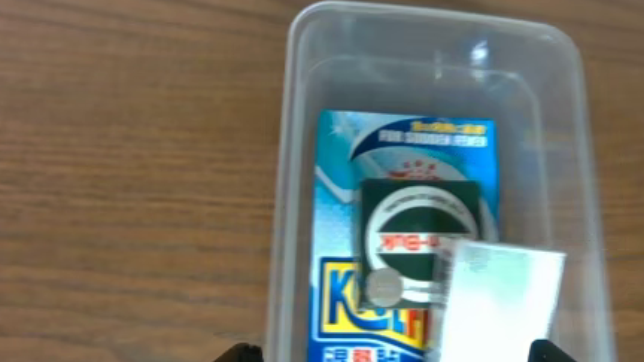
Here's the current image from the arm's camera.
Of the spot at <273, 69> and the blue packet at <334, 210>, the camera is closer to the blue packet at <334, 210>.
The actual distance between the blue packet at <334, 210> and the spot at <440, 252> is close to 6 cm.
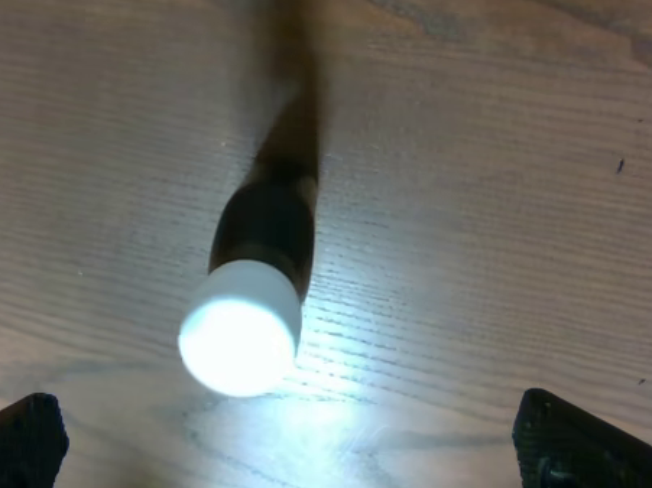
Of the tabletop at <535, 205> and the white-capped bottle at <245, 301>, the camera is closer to the white-capped bottle.
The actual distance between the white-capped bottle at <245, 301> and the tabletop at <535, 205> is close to 16 cm.
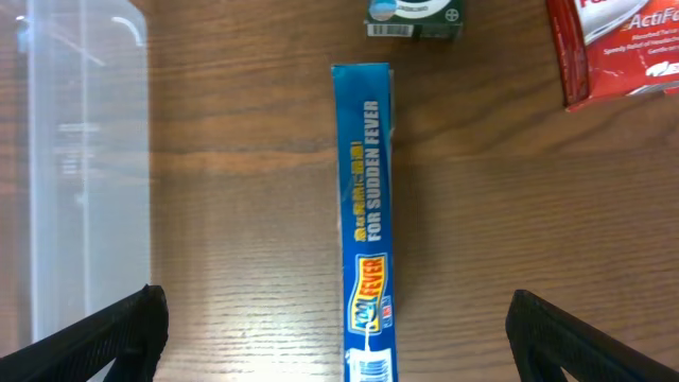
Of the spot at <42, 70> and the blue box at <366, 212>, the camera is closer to the blue box at <366, 212>.
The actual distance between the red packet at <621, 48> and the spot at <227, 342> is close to 32 cm.
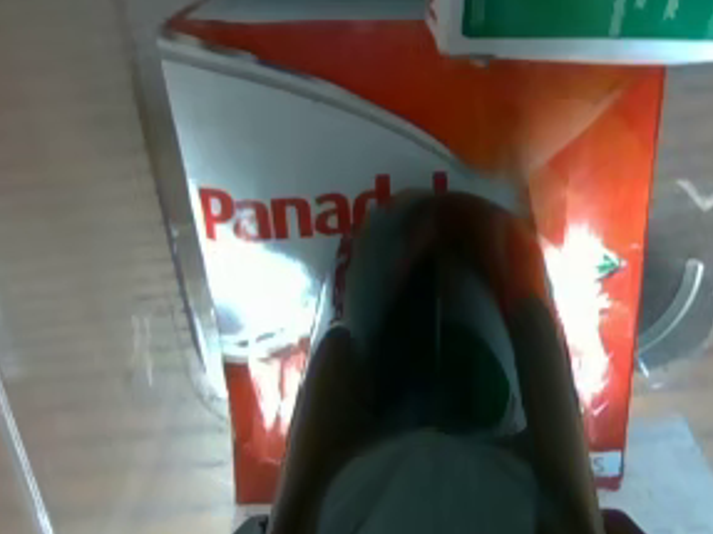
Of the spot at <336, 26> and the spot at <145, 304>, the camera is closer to the spot at <336, 26>.
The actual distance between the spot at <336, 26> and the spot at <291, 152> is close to 2 cm.
